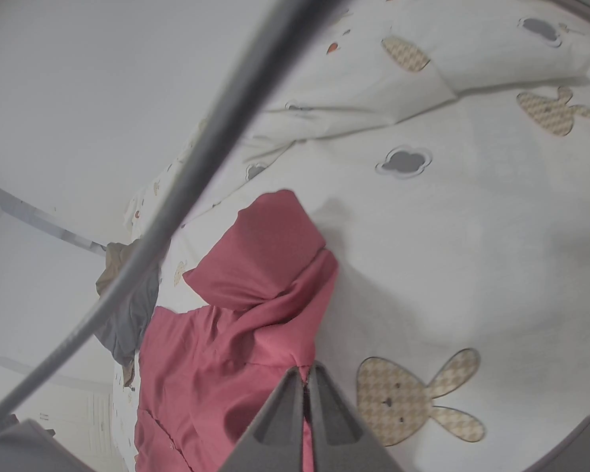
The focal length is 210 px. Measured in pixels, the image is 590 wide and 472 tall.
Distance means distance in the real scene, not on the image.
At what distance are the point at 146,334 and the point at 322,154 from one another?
20.86 inches

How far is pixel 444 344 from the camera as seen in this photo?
90mm

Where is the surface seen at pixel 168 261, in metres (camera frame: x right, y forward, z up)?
(-0.353, 0.521, -0.062)

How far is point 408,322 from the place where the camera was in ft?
0.360

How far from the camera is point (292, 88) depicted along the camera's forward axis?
246 mm

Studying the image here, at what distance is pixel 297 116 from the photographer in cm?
24.1

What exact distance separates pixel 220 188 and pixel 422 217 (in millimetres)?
361

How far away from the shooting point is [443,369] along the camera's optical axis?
84mm

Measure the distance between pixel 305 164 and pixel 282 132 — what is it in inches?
2.40

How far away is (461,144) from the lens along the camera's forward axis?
5.15 inches

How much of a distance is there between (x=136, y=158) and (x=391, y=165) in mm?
1273

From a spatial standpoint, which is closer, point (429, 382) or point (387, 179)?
point (429, 382)

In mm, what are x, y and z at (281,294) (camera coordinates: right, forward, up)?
(-9, 131, -38)

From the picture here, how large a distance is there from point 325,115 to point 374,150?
0.244 ft

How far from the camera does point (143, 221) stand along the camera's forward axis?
0.895 meters

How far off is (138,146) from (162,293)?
2.869 ft

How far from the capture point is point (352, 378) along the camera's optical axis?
0.115m

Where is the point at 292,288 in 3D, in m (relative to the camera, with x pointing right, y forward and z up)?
(-0.002, 0.133, -0.034)

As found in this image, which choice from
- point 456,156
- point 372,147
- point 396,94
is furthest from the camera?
point 372,147

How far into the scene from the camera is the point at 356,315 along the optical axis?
0.442 ft

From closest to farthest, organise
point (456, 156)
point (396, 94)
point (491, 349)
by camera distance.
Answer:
point (491, 349) → point (456, 156) → point (396, 94)

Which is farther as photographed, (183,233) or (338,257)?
(183,233)

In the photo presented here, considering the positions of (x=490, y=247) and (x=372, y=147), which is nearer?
(x=490, y=247)
